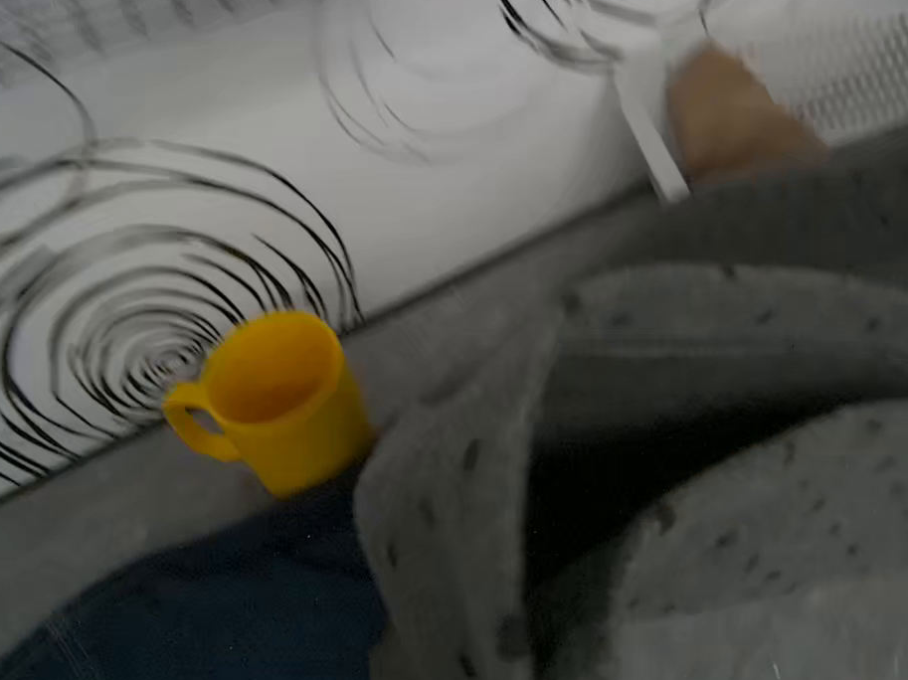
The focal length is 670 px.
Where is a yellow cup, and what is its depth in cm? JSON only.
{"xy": [278, 390], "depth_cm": 42.6}
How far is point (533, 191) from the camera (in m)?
0.549
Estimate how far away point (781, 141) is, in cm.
50.3
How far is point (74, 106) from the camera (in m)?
0.356
